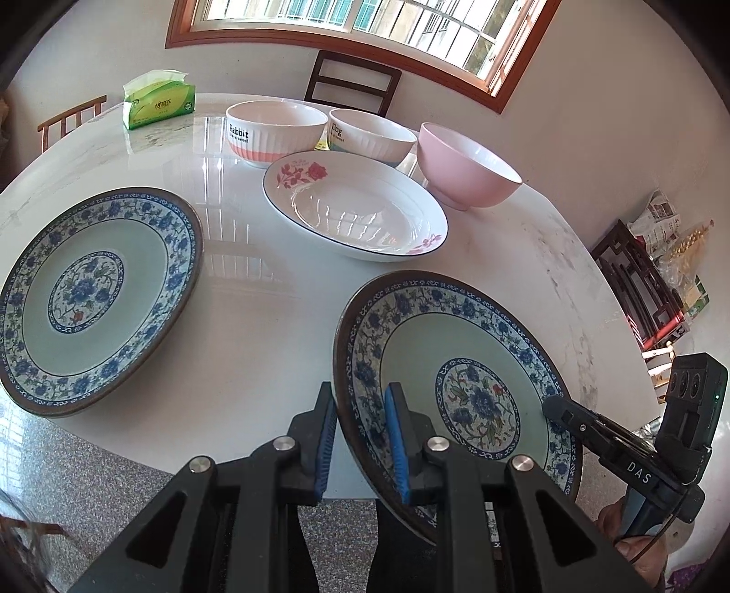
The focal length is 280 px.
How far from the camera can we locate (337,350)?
12.3 centimetres

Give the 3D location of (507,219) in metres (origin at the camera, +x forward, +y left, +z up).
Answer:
(0.393, -0.242, 0.158)

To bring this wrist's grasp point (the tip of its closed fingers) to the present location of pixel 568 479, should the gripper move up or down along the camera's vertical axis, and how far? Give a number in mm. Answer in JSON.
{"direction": "down", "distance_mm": 72}

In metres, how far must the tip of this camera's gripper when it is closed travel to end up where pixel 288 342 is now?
0.053

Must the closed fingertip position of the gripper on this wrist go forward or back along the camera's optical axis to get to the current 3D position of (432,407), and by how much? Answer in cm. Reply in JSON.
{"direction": "forward", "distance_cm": 2.0}

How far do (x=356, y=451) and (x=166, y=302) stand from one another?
12.8 cm

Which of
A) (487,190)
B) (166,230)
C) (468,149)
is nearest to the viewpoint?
(166,230)

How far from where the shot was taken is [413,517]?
0.084 m

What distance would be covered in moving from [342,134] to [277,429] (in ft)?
0.956

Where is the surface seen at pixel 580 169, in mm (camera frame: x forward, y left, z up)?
(1094, -1303, 861)

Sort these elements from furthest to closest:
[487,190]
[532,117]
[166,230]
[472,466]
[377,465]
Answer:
[532,117] > [487,190] > [166,230] > [377,465] > [472,466]

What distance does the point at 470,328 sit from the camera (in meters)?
0.197

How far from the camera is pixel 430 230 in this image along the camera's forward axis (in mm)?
244

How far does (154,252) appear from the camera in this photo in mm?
152

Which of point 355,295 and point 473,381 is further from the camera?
point 473,381

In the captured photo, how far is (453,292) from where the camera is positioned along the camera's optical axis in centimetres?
19.8

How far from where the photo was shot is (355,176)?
0.917ft

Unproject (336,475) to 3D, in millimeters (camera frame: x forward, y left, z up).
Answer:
(124, 12, -80)

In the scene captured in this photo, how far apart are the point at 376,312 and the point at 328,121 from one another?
0.259m

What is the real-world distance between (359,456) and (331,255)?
155 mm

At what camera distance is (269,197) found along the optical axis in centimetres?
18.3

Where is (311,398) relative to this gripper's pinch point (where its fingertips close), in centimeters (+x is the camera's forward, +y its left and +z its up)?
(1.3, 2.6, -1.0)

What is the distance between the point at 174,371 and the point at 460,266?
0.251 metres

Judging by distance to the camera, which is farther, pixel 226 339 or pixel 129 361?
pixel 226 339

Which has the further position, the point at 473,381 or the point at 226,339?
the point at 473,381

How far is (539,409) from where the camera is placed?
172 millimetres

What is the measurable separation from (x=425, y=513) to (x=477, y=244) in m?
0.286
